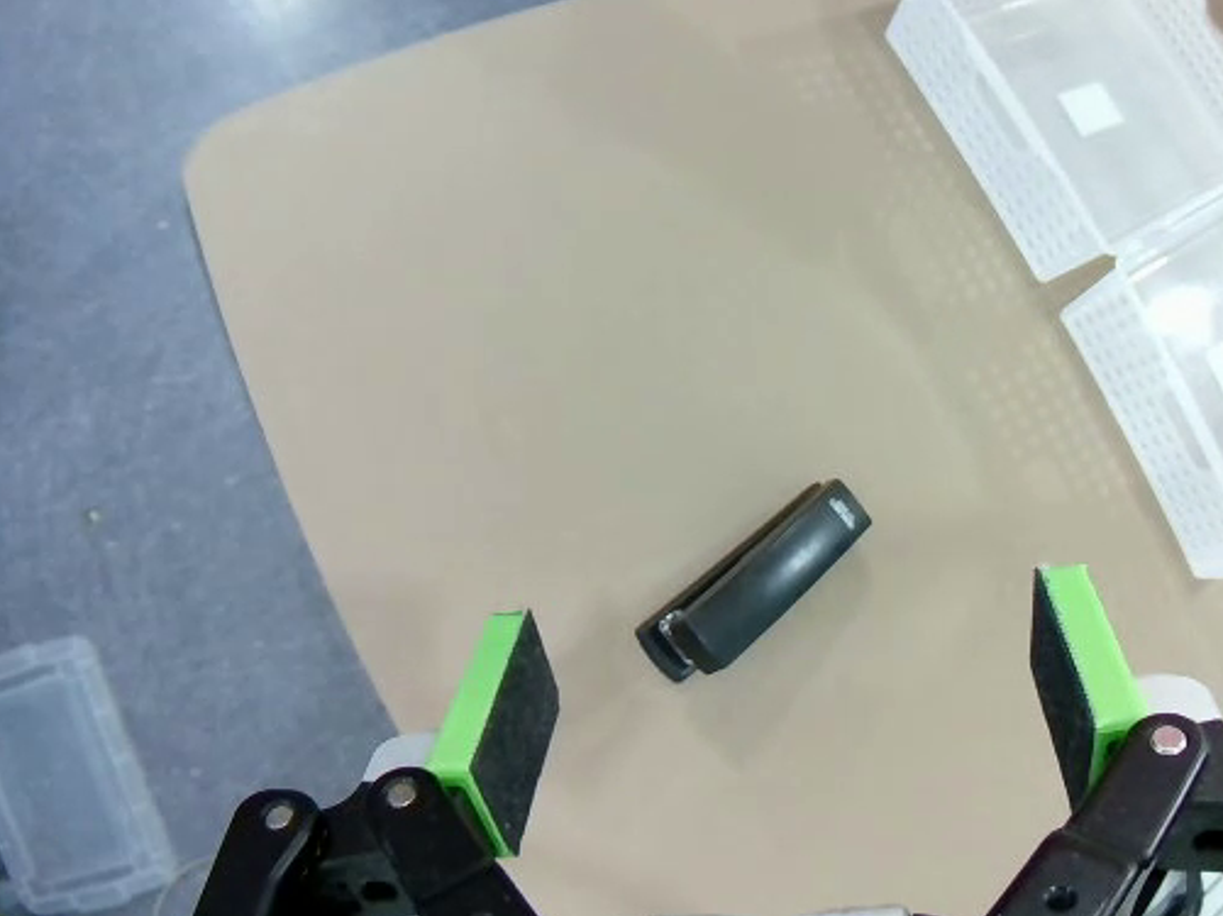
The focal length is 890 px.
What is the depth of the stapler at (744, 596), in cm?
41.6
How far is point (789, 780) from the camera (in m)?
0.400
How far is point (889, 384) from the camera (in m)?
0.478
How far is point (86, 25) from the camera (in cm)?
131.7
